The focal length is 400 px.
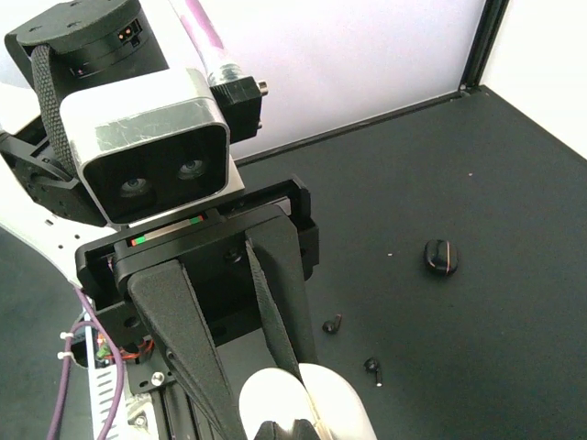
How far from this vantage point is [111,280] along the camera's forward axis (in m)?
0.158

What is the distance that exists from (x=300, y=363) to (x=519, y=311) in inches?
19.10

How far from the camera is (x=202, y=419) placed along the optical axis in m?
0.451

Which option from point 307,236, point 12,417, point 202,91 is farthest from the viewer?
point 12,417

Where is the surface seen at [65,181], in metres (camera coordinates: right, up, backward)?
(-0.137, 0.023, -0.232)

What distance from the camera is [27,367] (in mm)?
492

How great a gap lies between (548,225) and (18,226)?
692 mm

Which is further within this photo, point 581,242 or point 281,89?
point 281,89

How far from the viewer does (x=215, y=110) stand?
0.111 metres

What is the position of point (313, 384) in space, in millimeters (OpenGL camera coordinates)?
(6, -55, -132)

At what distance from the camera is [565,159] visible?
697mm

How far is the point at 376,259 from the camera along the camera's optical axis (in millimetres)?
581

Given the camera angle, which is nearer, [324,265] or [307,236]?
[307,236]

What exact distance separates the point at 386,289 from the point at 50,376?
17.75 inches

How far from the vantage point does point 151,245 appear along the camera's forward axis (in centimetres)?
15.1

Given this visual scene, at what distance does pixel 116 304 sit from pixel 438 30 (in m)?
0.801

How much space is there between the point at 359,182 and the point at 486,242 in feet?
0.709

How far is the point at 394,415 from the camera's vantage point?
17.71 inches

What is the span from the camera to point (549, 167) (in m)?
0.688

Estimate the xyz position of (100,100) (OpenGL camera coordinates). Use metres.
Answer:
(-0.052, 0.032, -0.105)

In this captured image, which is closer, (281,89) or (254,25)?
(254,25)

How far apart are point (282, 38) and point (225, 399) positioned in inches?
24.53

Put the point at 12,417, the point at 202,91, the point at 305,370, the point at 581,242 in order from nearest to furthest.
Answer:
the point at 202,91
the point at 305,370
the point at 12,417
the point at 581,242
